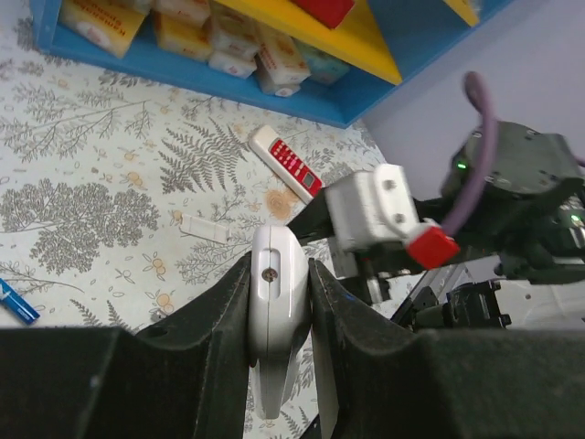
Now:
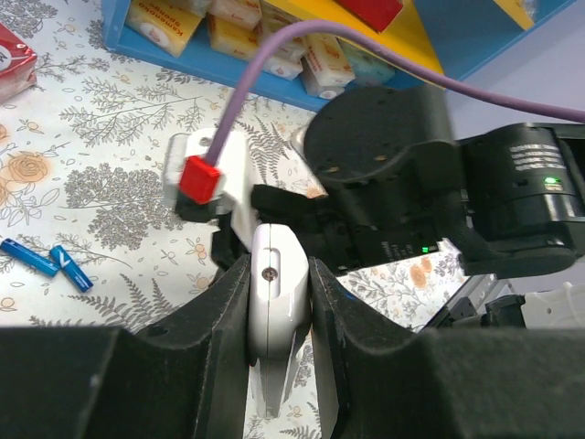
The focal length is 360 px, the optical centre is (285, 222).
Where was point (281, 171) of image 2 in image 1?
[240, 174]
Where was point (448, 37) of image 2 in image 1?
[399, 33]
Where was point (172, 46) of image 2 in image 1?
[114, 46]
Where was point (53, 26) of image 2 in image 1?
out of view
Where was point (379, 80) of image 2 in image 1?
[335, 76]
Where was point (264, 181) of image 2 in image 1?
[223, 186]
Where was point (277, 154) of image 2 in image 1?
[234, 156]
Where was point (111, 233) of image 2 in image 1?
[57, 256]
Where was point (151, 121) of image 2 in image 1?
[96, 129]
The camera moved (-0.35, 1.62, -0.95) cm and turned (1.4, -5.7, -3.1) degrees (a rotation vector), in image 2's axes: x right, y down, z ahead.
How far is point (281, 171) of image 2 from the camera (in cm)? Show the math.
In image 1: (240, 174)
Lens distortion: small
Corrected for the turn = (240, 174) rotated by (-1.4, 5.7, 3.1) degrees = (279, 182)
Disparity in y = 182 − 171 = 11 px
Pixels from centre = 182 − 222 = -40 px
Depth = (focal length × move down − pixels from centre × move ahead) / disparity = (360 × 1.62 − (-40) × (-0.95)) / 11 = (583.2 − 38) / 11 = 545.2 / 11 = 49.6 cm
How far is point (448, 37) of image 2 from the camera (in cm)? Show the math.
In image 1: (399, 33)
Lens distortion: small
Corrected for the turn = (399, 33) rotated by (-1.4, 5.7, 3.1) degrees = (448, 45)
Disparity in y = 45 − 37 = 8 px, too small to triangulate
Depth ≈ 60.0 cm
